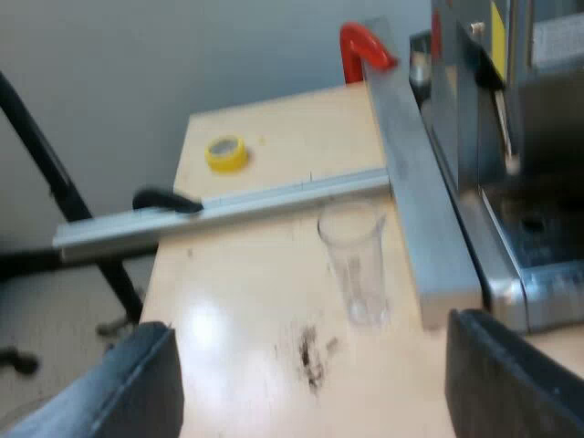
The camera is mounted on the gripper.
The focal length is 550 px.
Determine the physical width of the yellow tape roll at x=225, y=154. Give it in centimetres. Tell me briefly.
5.4 centimetres
If you stretched a string from the handle at x=359, y=43 straight to the yellow tape roll at x=225, y=154, how long would it be? Give it in centimetres. Tell me briefly.
About 24.1 centimetres.
If you measured from the camera, would the espresso machine at x=504, y=111 or the yellow tape roll at x=225, y=154 be closer? Tell me briefly.
Looks like the espresso machine.
